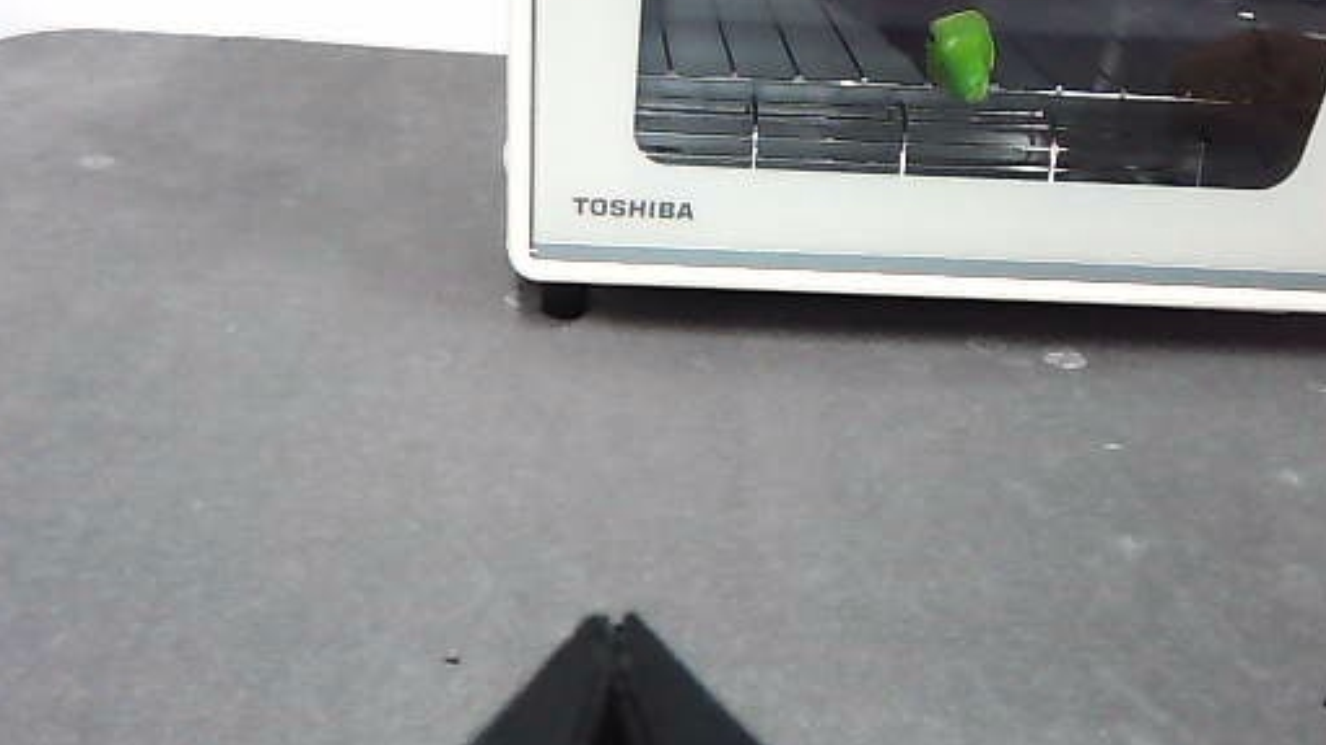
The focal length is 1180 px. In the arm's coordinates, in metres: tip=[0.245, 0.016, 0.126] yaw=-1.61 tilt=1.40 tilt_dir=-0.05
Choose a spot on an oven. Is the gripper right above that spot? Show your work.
Oven: pixel (956, 53)
Where the gripper would land: below the picture
Gap right in the picture ≈ 0.110 m
Gap up in the picture ≈ 0.294 m
Picture right, in the arm's axes = (cos(yaw), sin(yaw)) = (cos(-1.61), sin(-1.61)) = (-0.039, -0.999)
Picture up, in the arm's axes = (-sin(yaw), cos(yaw)) = (0.999, -0.039)
Move = gap right × picture right + gap up × picture up = 0.110 × (-0.039, -0.999) + 0.294 × (0.999, -0.039) = (0.289, -0.121) m
Goal = tip + move = (0.245, 0.016) + (0.289, -0.121) = (0.534, -0.105) m
Distance to move = √(0.289² + (-0.121)²) = 0.313 m
Lined up (within 0.02 m)? 0.313 ≥ 0.02, so no
